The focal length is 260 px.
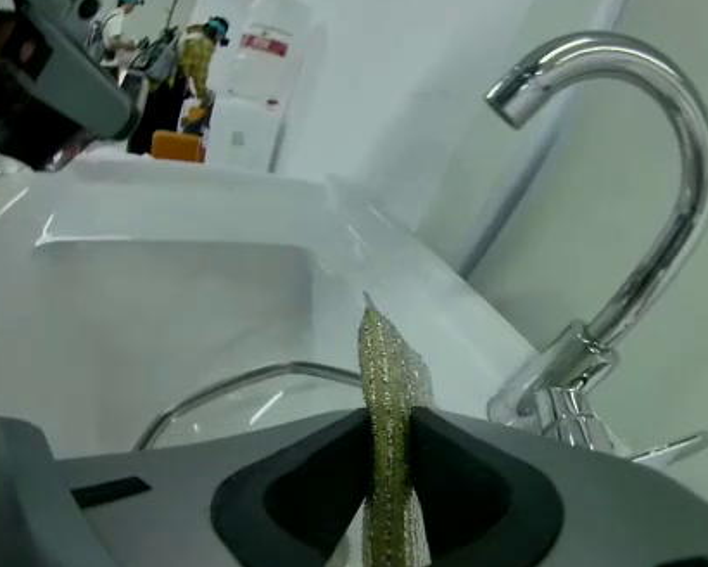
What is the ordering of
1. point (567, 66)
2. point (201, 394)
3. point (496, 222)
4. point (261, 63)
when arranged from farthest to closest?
point (261, 63)
point (496, 222)
point (201, 394)
point (567, 66)

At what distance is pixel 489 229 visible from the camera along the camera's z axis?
406 mm

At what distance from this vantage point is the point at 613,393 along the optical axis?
22.8 centimetres

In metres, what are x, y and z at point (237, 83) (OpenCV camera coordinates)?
(-0.511, -0.821, 0.913)

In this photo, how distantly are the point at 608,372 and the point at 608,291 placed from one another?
0.21 m

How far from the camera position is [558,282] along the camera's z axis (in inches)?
11.96

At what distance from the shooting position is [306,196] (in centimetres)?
47.8

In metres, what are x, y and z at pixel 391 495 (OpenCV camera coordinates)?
(0.013, 0.089, 0.092)

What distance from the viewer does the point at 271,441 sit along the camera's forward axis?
7.4 centimetres

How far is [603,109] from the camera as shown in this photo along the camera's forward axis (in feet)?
0.75

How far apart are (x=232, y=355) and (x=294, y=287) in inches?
4.58

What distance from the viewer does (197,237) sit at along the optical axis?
0.29 m

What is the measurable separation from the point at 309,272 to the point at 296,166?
64.6 centimetres

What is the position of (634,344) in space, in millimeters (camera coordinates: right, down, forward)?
(346, 80, 212)

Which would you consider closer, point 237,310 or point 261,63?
point 237,310

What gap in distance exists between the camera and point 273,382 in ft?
1.01

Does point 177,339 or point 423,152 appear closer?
point 177,339

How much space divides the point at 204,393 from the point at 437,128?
0.41 meters

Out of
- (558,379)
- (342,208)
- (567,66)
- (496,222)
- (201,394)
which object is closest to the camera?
(567,66)

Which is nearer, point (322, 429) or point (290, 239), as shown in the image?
point (322, 429)

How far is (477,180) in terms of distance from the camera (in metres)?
0.34

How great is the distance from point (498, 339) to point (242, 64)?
1.28 metres

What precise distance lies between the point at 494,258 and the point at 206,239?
41.9cm
